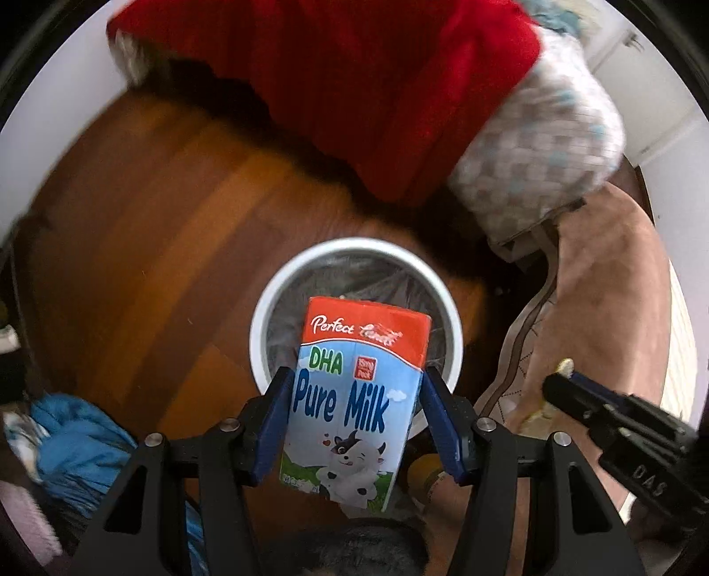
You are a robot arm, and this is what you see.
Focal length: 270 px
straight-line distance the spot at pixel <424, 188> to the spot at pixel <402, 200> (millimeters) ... 66
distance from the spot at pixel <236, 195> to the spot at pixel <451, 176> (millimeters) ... 502
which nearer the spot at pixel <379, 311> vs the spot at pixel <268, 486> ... spot at pixel <379, 311>
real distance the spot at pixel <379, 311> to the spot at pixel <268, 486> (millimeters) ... 591
